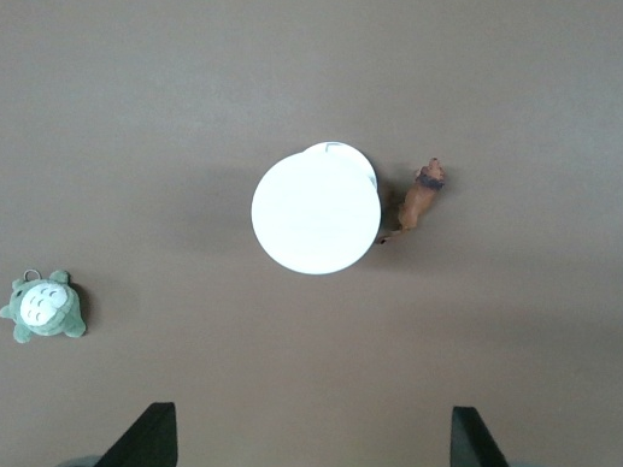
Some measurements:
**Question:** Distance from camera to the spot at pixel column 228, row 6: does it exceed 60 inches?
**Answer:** Nope.

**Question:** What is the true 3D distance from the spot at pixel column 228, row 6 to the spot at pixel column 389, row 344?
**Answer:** 20 inches.

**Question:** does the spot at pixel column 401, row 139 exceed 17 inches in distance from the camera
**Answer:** Yep.

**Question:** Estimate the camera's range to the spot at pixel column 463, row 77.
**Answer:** 24 inches.

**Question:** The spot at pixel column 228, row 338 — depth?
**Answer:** 27 inches.

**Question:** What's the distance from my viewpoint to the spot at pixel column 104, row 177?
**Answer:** 27 inches.

